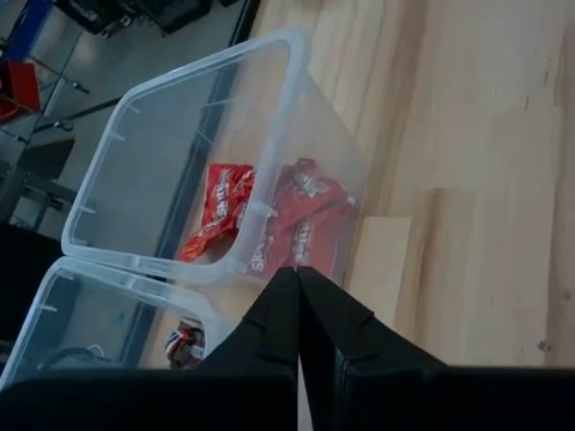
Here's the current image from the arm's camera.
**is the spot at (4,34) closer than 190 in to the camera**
Yes

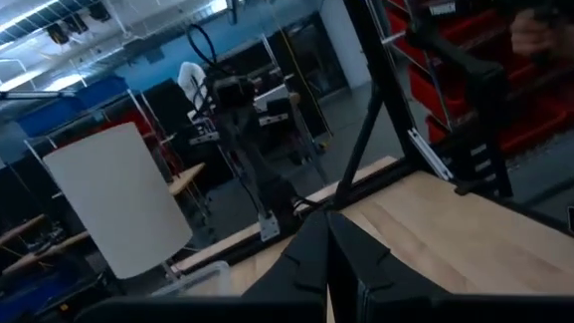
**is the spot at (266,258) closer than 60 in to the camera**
Yes

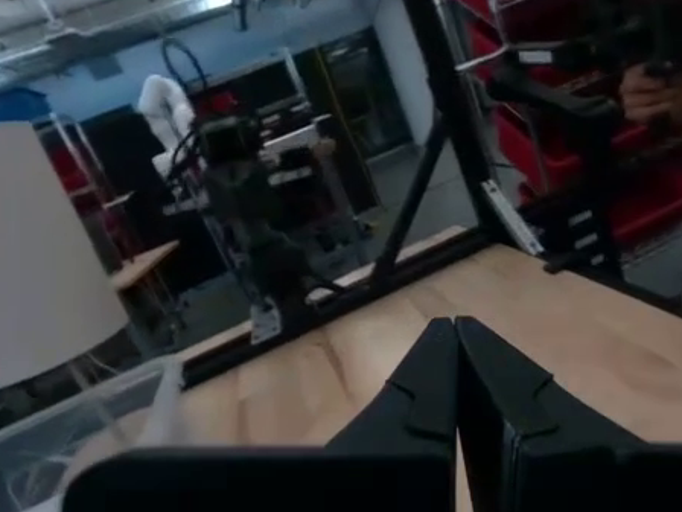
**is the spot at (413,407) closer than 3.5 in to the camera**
Yes

